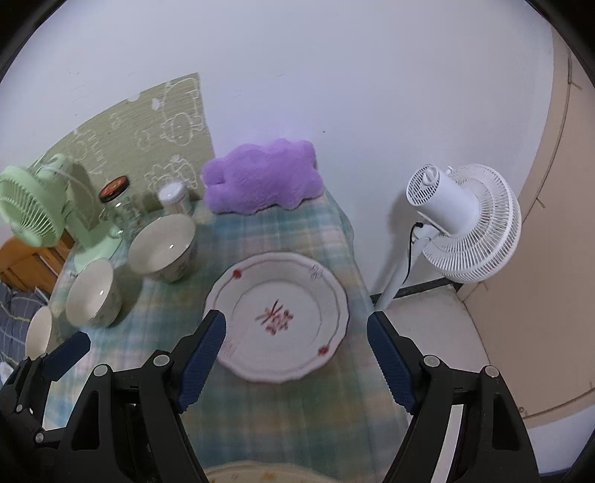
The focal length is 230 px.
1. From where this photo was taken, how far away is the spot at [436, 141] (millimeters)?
450 mm
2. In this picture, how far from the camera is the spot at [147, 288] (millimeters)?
329 mm
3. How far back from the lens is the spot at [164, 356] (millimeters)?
72 mm
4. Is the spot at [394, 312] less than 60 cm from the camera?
No
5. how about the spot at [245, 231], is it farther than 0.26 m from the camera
Yes
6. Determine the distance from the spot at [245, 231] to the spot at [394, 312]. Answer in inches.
36.2 in
